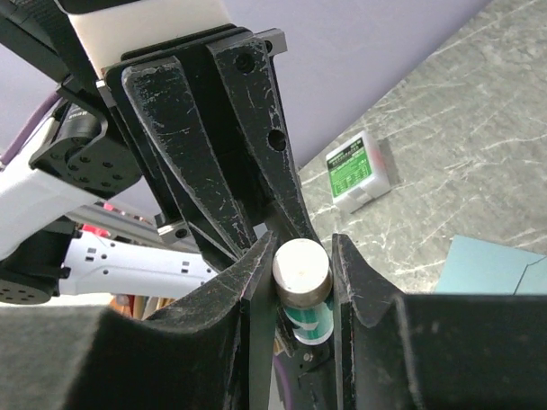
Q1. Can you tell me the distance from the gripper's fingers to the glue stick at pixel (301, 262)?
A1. 2.9 cm.

